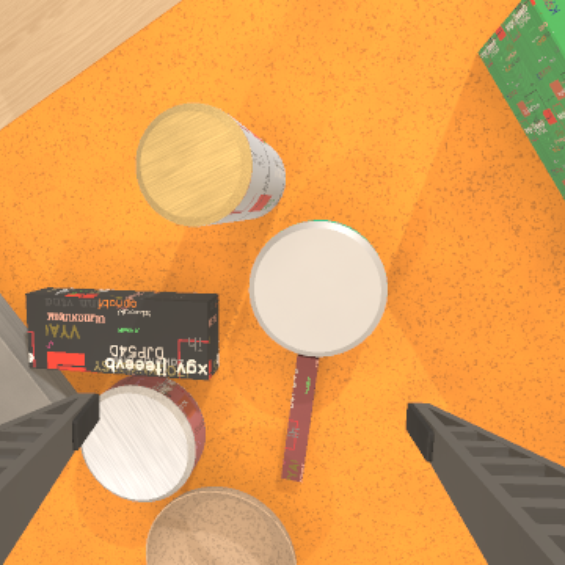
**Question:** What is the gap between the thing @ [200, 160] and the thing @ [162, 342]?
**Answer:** ~54 mm

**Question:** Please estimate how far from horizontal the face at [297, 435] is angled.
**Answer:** ~0 deg

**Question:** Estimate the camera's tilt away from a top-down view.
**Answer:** ~11 deg

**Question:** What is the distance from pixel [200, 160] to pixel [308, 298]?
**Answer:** ~131 mm

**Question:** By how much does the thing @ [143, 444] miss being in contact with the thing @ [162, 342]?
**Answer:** ~7 mm

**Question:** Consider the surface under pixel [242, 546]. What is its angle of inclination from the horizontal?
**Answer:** ~0 deg

